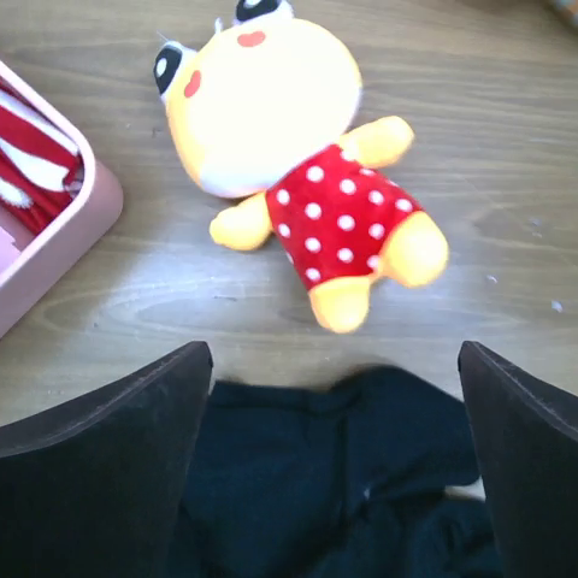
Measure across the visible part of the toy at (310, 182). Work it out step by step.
True size ≈ 16.8 cm
Opposite edges: (215, 29), (373, 282)
Apparent size = √((373 - 215)² + (282 - 29)²) = 298 px
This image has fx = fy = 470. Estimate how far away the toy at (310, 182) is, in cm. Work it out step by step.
Depth = focal length × true size / apparent size = 470 × 16.8 / 298 = 26.5 cm
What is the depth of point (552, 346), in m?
0.364
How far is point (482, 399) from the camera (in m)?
0.126
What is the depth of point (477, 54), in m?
0.351
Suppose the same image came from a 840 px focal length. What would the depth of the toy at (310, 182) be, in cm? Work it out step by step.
Depth = focal length × true size / apparent size = 840 × 16.8 / 298 = 47.4 cm
